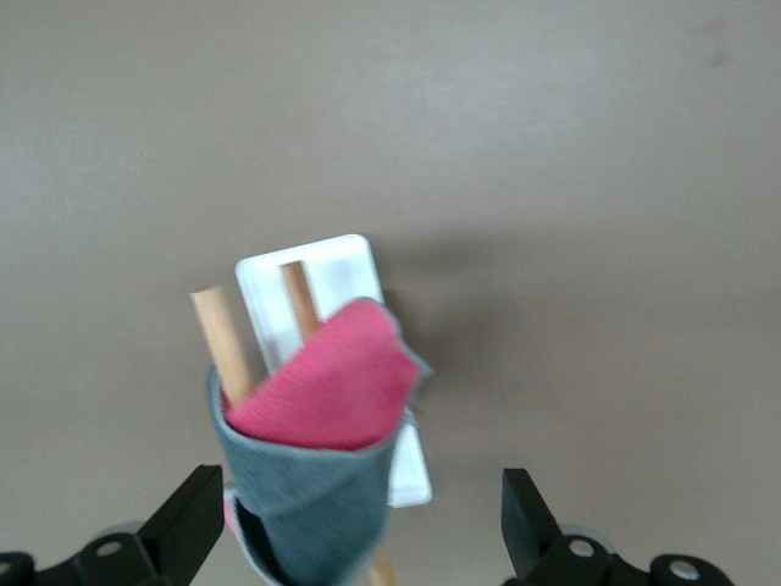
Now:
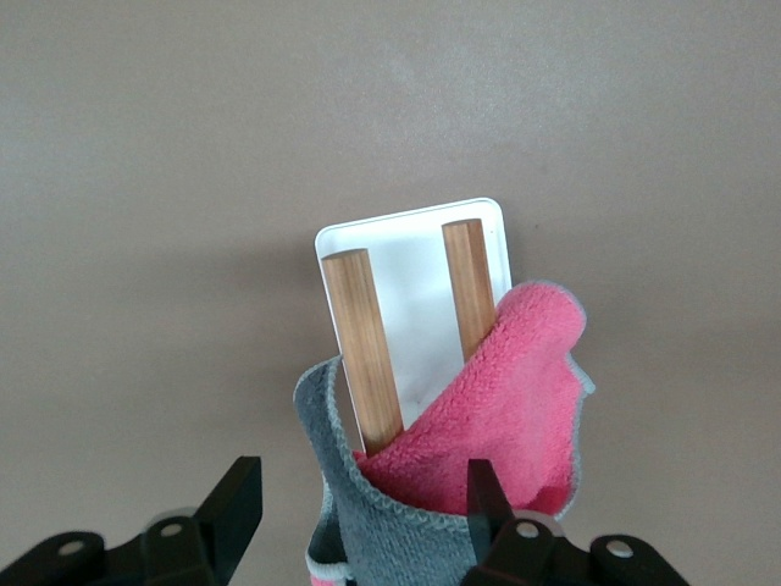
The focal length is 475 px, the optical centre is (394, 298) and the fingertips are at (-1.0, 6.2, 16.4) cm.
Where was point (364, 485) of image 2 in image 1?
[226, 428]
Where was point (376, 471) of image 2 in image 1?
[233, 420]
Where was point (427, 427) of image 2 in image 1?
[264, 393]
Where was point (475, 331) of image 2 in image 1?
[306, 333]
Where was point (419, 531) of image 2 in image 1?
[260, 456]
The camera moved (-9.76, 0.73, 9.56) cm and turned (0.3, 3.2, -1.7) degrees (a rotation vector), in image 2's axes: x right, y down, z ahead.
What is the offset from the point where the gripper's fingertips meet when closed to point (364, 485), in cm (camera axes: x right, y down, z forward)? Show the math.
In image 1: (226, 428)
Lens distortion: small
Corrected for the turn = (226, 428) rotated by (-0.3, -3.2, 1.7) degrees = (191, 428)
Disparity in x = 191 - 364 = -173 px
Pixels from centre = 191 - 394 = -203 px
Depth = (focal length * move right - pixels from centre * move ahead) / disparity = (475 * (-9.76) - (-203) * 9.56) / (-173) = (-4636 - (-1940.68)) / (-173) = -2695.32 / (-173) = 15.6 cm
Right of the camera = (x - centre x) * depth / focal length = (364 - 394) * 15.6 / 475 = -1.0 cm
Down from the camera = (y - centre y) * depth / focal length = (485 - 298) * 15.6 / 475 = 6.1 cm
Offset = (right, down, depth) - fingertips = (-1.0, 6.1, 15.6) - (-1.0, 6.2, 16.4) = (0.0, -0.1, -0.8) cm
Would closing now pinch that exact spot? yes
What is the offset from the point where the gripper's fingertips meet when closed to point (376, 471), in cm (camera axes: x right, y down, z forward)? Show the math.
In image 1: (233, 420)
Lens distortion: small
Corrected for the turn = (233, 420) rotated by (-0.3, -3.2, 1.7) degrees = (199, 420)
Disparity in x = 199 - 376 = -177 px
Pixels from centre = 199 - 394 = -195 px
Depth = (focal length * move right - pixels from centre * move ahead) / disparity = (475 * (-9.76) - (-195) * 9.56) / (-177) = (-4636 - (-1864.2)) / (-177) = -2771.8 / (-177) = 15.7 cm
Right of the camera = (x - centre x) * depth / focal length = (376 - 394) * 15.7 / 475 = -0.6 cm
Down from the camera = (y - centre y) * depth / focal length = (471 - 298) * 15.7 / 475 = 5.7 cm
Offset = (right, down, depth) - fingertips = (-0.6, 5.7, 15.7) - (-1.0, 6.2, 16.4) = (0.4, -0.5, -0.7) cm
Would closing now pinch that exact spot? yes
